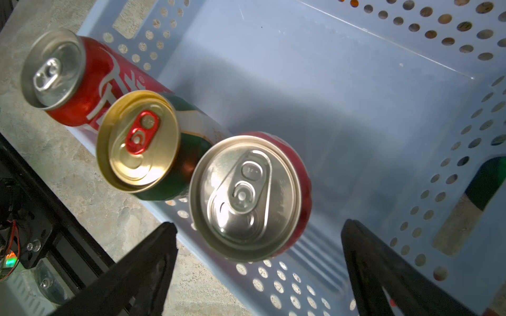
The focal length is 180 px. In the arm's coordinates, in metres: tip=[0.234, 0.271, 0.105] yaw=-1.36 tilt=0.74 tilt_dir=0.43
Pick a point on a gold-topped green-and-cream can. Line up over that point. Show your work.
Gold-topped green-and-cream can: pixel (157, 134)
Going straight down, the gripper lands at: (257, 257)
Error right in the image ≈ -0.057 m
Error up in the image ≈ 0.063 m
Image right, in the arm's axes = (cos(yaw), sin(yaw)) = (cos(-1.36), sin(-1.36)) = (0.209, -0.978)
Image up, in the arm's axes = (-sin(yaw), cos(yaw)) = (0.978, 0.209)
Move = error right × image right + error up × image up = -0.057 × (0.209, -0.978) + 0.063 × (0.978, 0.209) = (0.050, 0.069) m
Target = tip + move = (0.234, 0.271) + (0.050, 0.069) = (0.284, 0.340) m
Length of the move = √(0.050² + 0.069²) = 0.085 m
Already lined up (within 0.02 m)? 0.085 ≥ 0.02, so no
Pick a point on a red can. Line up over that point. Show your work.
Red can: pixel (76, 77)
Going straight down, the gripper lands at: (257, 257)
Error right in the image ≈ -0.116 m
Error up in the image ≈ 0.100 m
Image right, in the arm's axes = (cos(yaw), sin(yaw)) = (cos(-1.36), sin(-1.36)) = (0.209, -0.978)
Image up, in the arm's axes = (-sin(yaw), cos(yaw)) = (0.978, 0.209)
Move = error right × image right + error up × image up = -0.116 × (0.209, -0.978) + 0.100 × (0.978, 0.209) = (0.074, 0.134) m
Target = tip + move = (0.234, 0.271) + (0.074, 0.134) = (0.308, 0.405) m
Length of the move = √(0.074² + 0.134²) = 0.153 m
Already lined up (within 0.02 m)? 0.153 ≥ 0.02, so no
